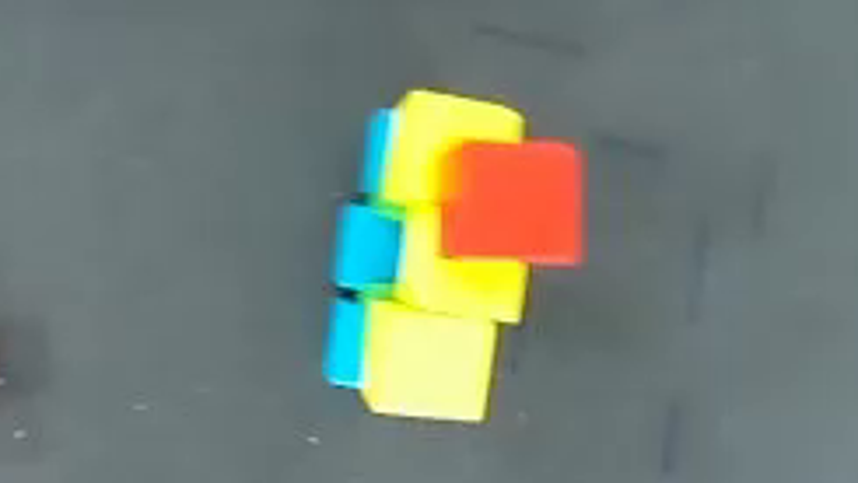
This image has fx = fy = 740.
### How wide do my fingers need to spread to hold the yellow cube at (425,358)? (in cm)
Approximately 4 centimeters.

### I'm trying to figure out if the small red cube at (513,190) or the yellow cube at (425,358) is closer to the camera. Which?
The small red cube.

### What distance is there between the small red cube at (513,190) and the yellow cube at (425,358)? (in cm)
Approximately 6 centimeters.

